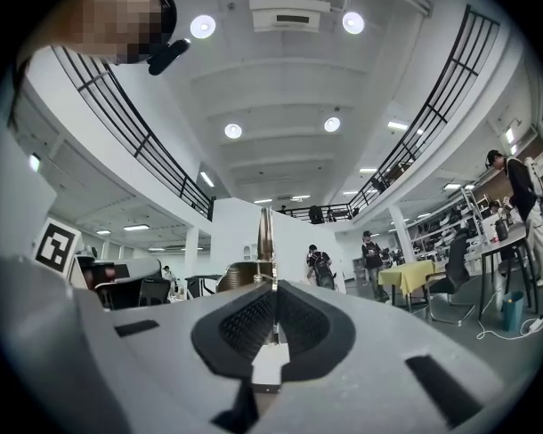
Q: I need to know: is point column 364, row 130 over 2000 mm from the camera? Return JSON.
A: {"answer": true}
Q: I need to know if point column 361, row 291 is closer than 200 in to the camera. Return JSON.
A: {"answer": true}
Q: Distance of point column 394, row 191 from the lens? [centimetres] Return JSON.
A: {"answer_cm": 289.7}
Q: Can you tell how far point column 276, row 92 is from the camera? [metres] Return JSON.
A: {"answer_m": 3.368}
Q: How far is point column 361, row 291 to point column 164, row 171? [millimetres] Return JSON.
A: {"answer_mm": 6352}
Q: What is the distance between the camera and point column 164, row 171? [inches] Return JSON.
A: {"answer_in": 106.0}
